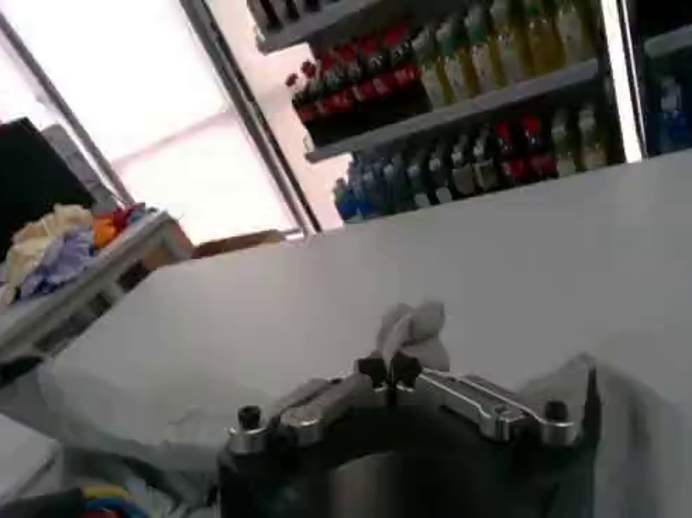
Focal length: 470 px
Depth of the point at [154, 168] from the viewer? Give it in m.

2.86

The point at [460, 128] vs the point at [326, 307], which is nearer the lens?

point at [326, 307]

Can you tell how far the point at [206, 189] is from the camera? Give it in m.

2.79

